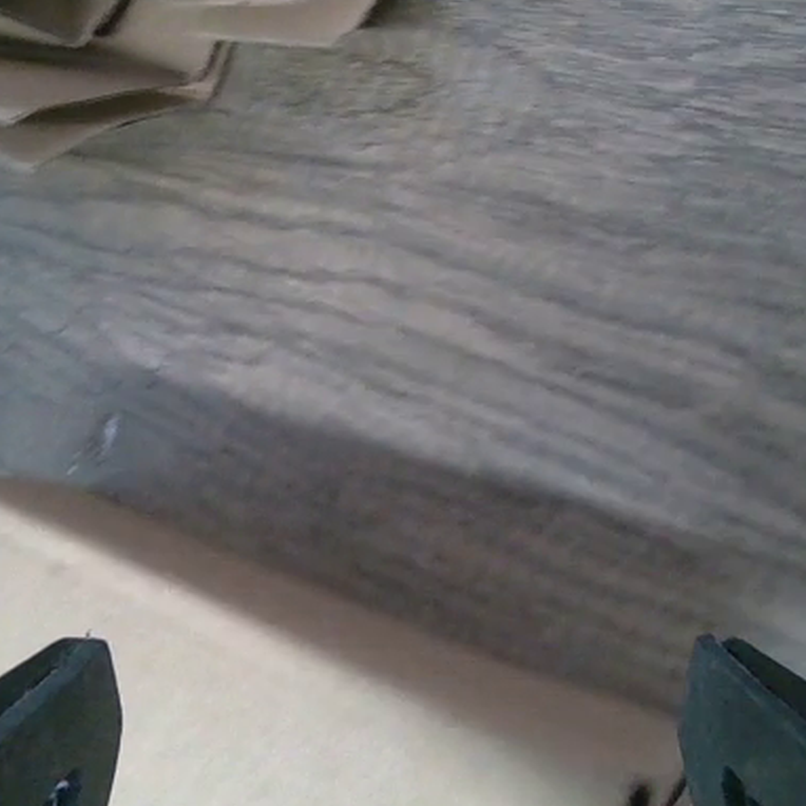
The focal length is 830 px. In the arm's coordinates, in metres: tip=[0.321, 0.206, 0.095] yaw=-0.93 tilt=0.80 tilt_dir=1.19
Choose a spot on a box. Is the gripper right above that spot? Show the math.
Box: at (321, 750)
Where the gripper would land: (592, 639)
Offset right in the picture ≈ -0.029 m
Offset up in the picture ≈ -0.014 m
Picture right, in the arm's axes = (cos(yaw), sin(yaw)) = (cos(-0.93), sin(-0.93)) = (0.598, -0.802)
Picture up, in the arm's axes = (-sin(yaw), cos(yaw)) = (0.802, 0.598)
Move = offset right × picture right + offset up × picture up = -0.029 × (0.598, -0.802) + (-0.014) × (0.802, 0.598) = (-0.029, 0.015) m
Goal = tip + move = (0.321, 0.206) + (-0.029, 0.015) = (0.292, 0.221) m
Distance to move = √((-0.029)² + 0.015²) = 0.033 m
Lined up (within 0.02 m)? 0.033 ≥ 0.02, so no
